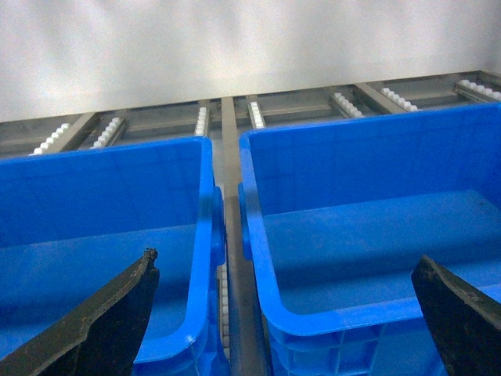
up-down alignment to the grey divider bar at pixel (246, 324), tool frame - down 25.4 cm
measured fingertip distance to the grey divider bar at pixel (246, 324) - 30.8 cm
